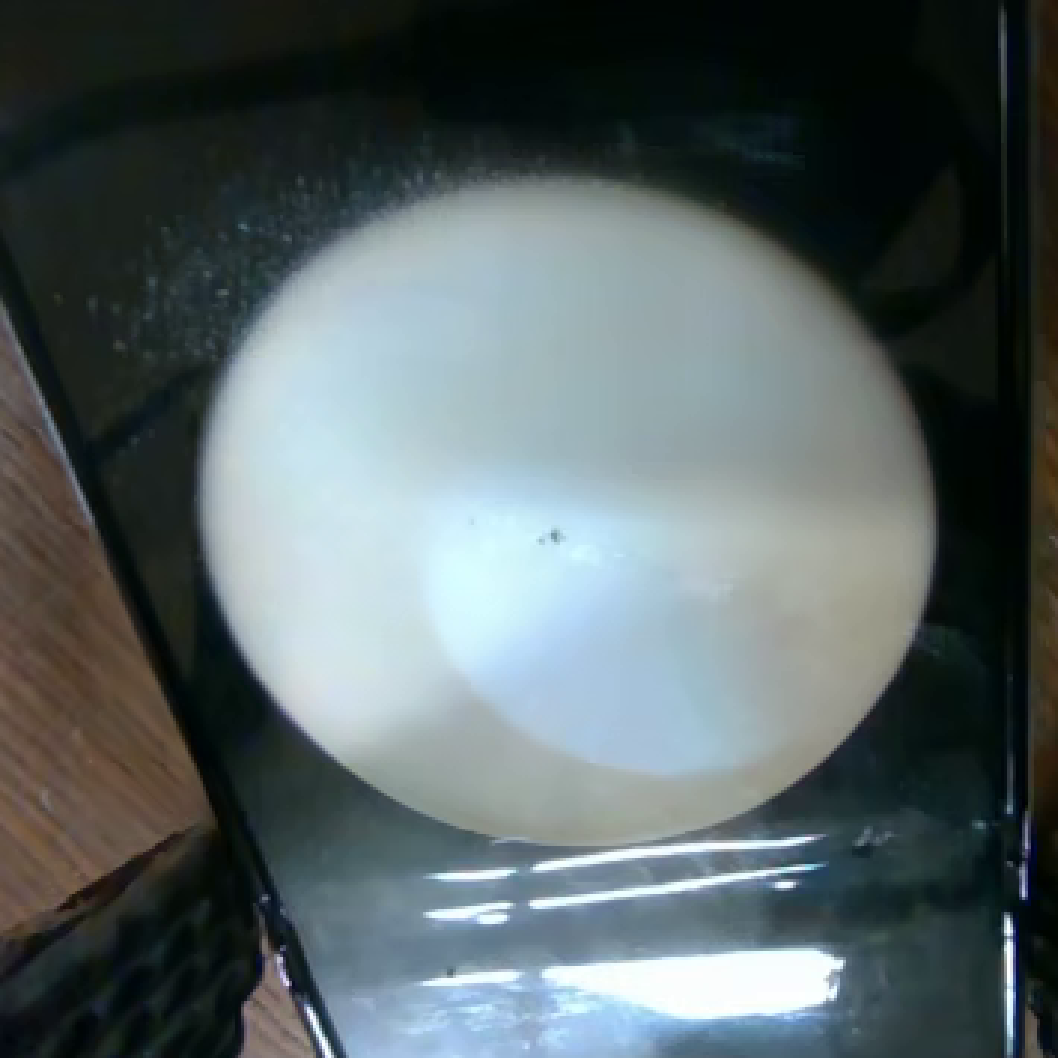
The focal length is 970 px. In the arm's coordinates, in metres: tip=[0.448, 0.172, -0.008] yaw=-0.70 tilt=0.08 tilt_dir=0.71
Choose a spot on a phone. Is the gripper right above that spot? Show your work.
Phone: pixel (174, 135)
Spot straight below the gripper: (653, 879)
Error right in the image ≈ -0.033 m
Error up in the image ≈ 0.067 m
Image right, in the arm's axes = (cos(yaw), sin(yaw)) = (cos(-0.70), sin(-0.70)) = (0.765, -0.644)
Image up, in the arm's axes = (-sin(yaw), cos(yaw)) = (0.644, 0.765)
Move = error right × image right + error up × image up = -0.033 × (0.765, -0.644) + 0.067 × (0.644, 0.765) = (0.018, 0.073) m
Goal = tip + move = (0.448, 0.172) + (0.018, 0.073) = (0.466, 0.245) m
Distance to move = √(0.018² + 0.073²) = 0.075 m
Lined up (within 0.02 m)? 0.075 ≥ 0.02, so no
